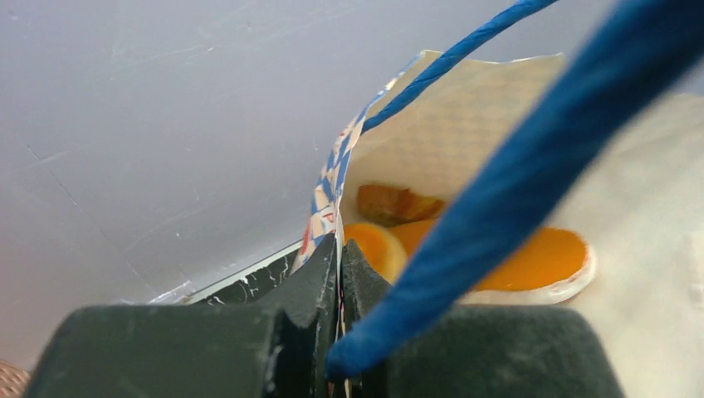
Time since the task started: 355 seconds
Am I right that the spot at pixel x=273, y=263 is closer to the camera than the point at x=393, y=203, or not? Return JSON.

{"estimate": false}

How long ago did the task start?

355 seconds ago

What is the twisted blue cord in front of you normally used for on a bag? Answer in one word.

Carrying

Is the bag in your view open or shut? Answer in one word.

Open

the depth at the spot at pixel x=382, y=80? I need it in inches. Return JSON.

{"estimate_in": 17.5}

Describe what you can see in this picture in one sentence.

Your dark gripper fingers are at the edge of a pale bag with twisted blue handles, with orange and brown items inside it and a plain greyish wall behind.

